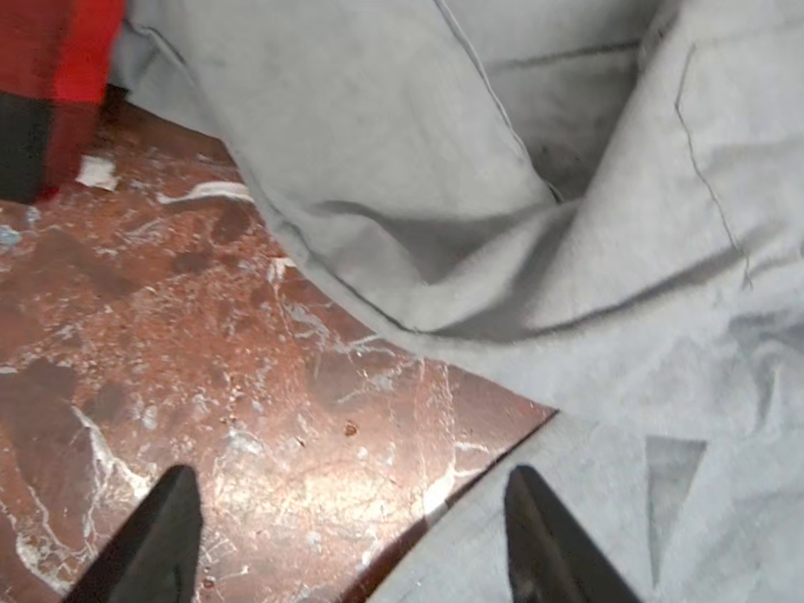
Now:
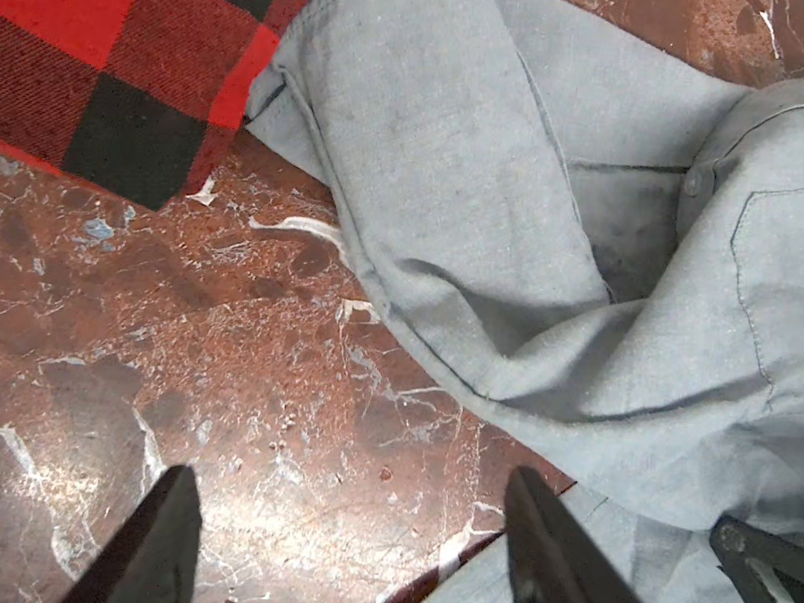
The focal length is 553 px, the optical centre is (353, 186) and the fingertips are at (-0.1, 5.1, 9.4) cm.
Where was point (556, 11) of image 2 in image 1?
out of view
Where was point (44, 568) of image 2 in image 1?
[15, 575]
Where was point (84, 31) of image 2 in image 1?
out of view
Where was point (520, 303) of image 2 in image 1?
[454, 225]
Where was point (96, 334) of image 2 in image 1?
[22, 340]
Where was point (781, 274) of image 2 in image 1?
[748, 130]
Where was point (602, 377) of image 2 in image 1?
[542, 285]
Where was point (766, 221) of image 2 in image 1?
[720, 74]
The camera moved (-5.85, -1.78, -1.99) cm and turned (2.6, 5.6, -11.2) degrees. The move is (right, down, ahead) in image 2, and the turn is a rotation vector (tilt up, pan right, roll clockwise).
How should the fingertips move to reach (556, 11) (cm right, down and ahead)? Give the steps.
Same point in image 1: out of view, so can't triangulate
Depth by eye ≈ 26.8 cm
Right of the camera ≈ 9.8 cm
Down from the camera ≈ -7.9 cm
From the fingertips = (right, down, depth) - fingertips = (9.8, -7.9, 26.8) - (-0.1, 5.1, 9.4) = (9.9, -13.0, 17.4) cm
Between the fingers? no
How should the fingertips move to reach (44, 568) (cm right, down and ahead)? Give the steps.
Same point in image 1: (15, 575)
Lens distortion: small
Without the rotation = (15, 575) rotated by (-2.6, -5.6, 11.2) degrees = (-159, 558)
Disparity in x = -159 - 44 = -203 px
Pixels from centre = -159 - 353 = -512 px
Depth = (focal length × move right - pixels from centre × move ahead) / disparity = (553 × (-5.85) - (-512) × (-1.99)) / (-203) = (-3235.05 - 1018.88) / (-203) = -4253.93 / (-203) = 21.0 cm
Right of the camera ≈ -11.8 cm
Down from the camera ≈ 13.6 cm
From the fingertips = (right, down, depth) - fingertips = (-11.8, 13.6, 21.0) - (-0.1, 5.1, 9.4) = (-11.7, 8.5, 11.6) cm
Between the fingers? no
